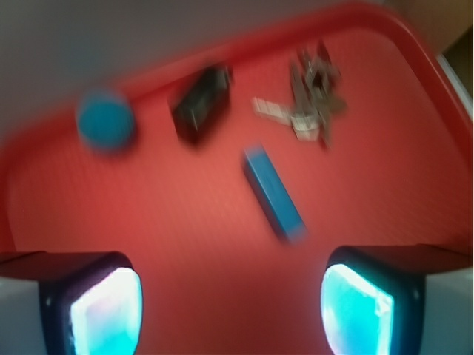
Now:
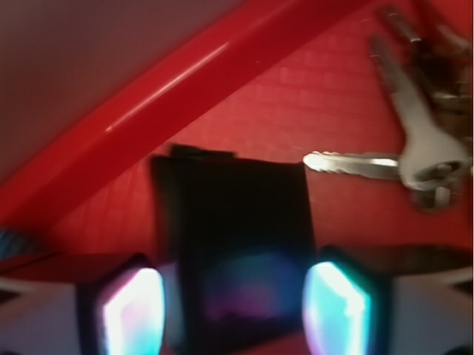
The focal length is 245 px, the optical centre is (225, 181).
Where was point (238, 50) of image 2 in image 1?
[231, 55]
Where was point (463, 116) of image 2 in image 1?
[323, 101]
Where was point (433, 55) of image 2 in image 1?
[315, 73]
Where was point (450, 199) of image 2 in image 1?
[310, 134]
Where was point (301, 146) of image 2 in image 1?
[250, 101]
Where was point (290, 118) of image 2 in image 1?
[248, 89]
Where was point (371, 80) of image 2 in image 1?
[287, 80]
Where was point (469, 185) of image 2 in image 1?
[321, 130]
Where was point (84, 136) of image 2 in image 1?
[158, 74]
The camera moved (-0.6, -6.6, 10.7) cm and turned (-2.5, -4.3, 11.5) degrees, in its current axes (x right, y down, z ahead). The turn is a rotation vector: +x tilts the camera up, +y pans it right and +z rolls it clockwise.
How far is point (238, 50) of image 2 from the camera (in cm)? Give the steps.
Same point in image 1: (231, 55)
Lens distortion: small
With the camera's turn undone = (231, 55) rotated by (2.5, 4.3, -11.5) degrees = (223, 41)
Disparity in x = 223 - 238 = -15 px
Pixels from centre = 223 - 225 = -2 px
Depth = (focal length × move right - pixels from centre × move ahead) / disparity = (245 × (-0.6) - (-2) × 10.7) / (-15) = (-147 - (-21.4)) / (-15) = -125.6 / (-15) = 8.4 cm
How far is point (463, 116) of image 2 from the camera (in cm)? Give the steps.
Same point in image 1: (323, 101)
Lens distortion: too large to triangulate
Depth ≈ 7.7 cm
